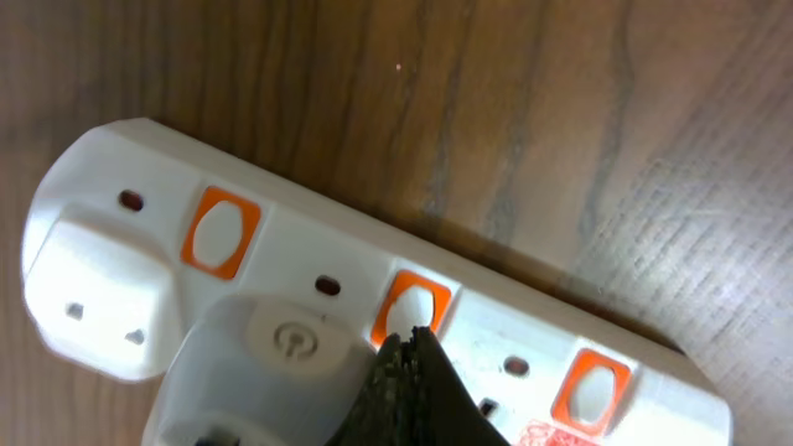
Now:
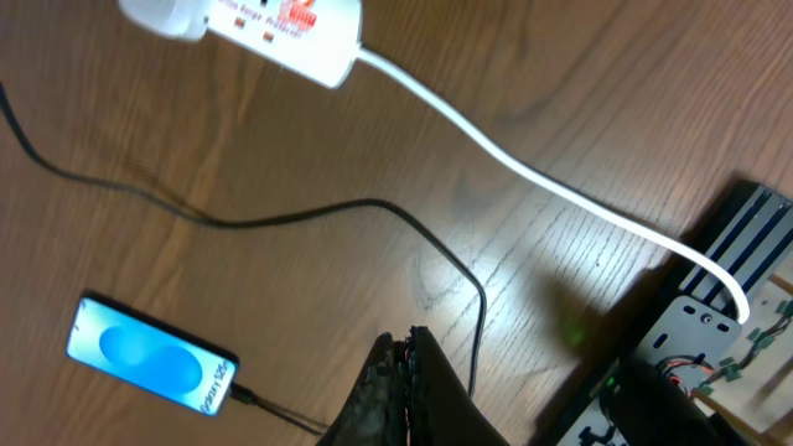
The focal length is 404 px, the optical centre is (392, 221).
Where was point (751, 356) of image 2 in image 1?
out of view
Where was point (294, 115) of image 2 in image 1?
out of view
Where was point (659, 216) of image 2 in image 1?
out of view
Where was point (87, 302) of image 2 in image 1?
out of view
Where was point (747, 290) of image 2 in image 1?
out of view
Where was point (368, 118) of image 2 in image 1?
out of view
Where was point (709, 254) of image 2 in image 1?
out of view
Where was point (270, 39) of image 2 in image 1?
out of view
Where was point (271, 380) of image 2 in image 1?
out of view
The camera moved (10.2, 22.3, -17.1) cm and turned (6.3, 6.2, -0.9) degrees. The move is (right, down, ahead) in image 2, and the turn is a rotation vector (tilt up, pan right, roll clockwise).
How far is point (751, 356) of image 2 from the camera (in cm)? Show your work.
Match in image 1: out of view, so can't triangulate
Depth by eye ≈ 36.2 cm
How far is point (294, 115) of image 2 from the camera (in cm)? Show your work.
Match in image 1: out of view, so can't triangulate
Depth by eye ≈ 32.6 cm
